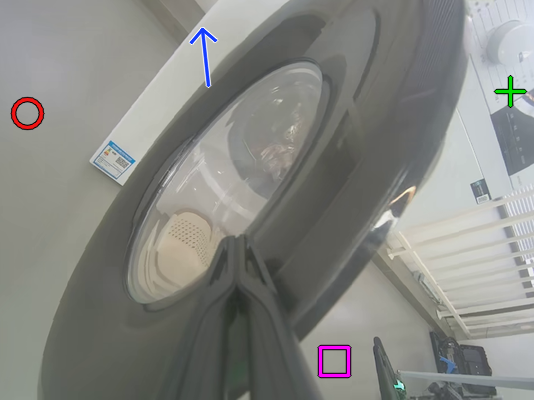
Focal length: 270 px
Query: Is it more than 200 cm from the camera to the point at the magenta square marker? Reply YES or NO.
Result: NO.
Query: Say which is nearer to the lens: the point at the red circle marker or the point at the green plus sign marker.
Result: point at the green plus sign marker
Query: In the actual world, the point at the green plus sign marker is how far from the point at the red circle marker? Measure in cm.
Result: 97
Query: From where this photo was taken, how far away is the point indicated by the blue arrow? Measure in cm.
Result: 43
